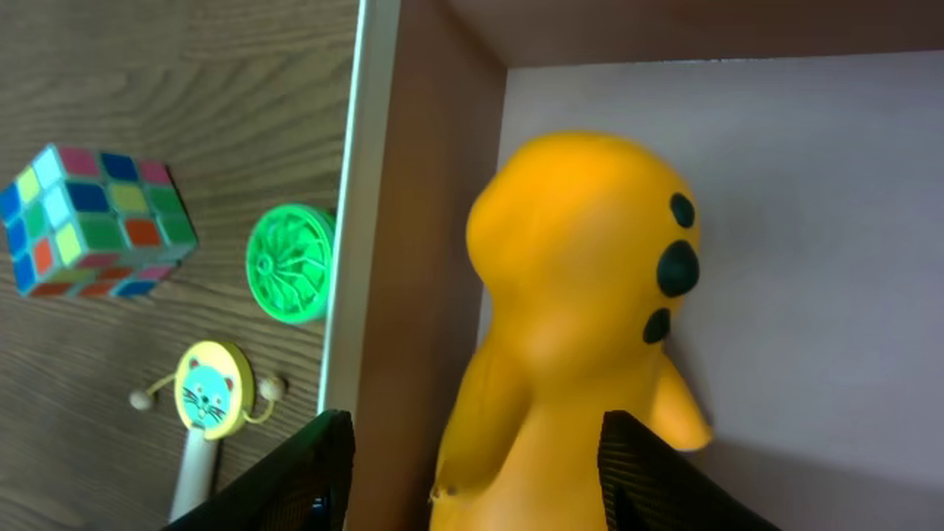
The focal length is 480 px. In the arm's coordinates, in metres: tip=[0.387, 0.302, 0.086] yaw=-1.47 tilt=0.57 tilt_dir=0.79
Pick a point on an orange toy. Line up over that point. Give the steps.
Orange toy: pixel (583, 311)
Going straight down, the gripper lands at: (502, 408)
Gap right in the image ≈ 0.017 m
Gap up in the image ≈ 0.023 m
Image right, in the arm's axes = (cos(yaw), sin(yaw)) = (cos(-1.47), sin(-1.47)) = (0.101, -0.995)
Image up, in the arm's axes = (-sin(yaw), cos(yaw)) = (0.995, 0.101)
Move = gap right * image right + gap up * image up = 0.017 * (0.101, -0.995) + 0.023 * (0.995, 0.101) = (0.025, -0.015) m
Goal = tip + move = (0.387, 0.302) + (0.025, -0.015) = (0.412, 0.287) m
Length of the move = sqrt(0.025^2 + (-0.015)^2) = 0.029 m
Lined up to begin with (within 0.02 m)? 0.029 >= 0.02, so no
